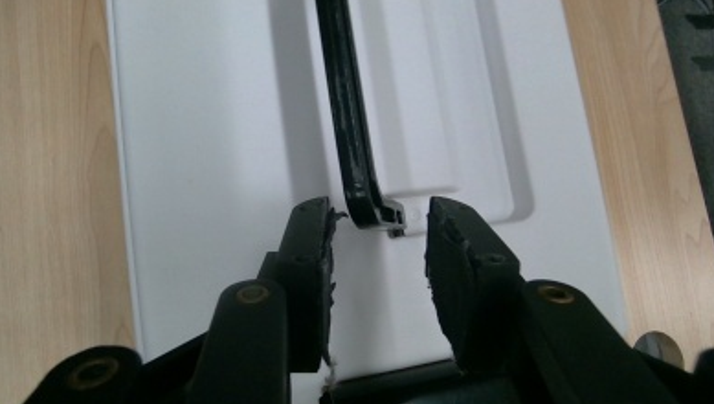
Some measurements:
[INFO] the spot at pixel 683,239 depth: 0.341 metres
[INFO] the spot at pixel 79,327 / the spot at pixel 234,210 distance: 0.185 metres
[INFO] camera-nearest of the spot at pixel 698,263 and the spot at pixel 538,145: the spot at pixel 538,145
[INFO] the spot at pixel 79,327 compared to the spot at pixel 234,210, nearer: the spot at pixel 234,210
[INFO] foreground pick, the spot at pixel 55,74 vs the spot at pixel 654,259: the spot at pixel 55,74
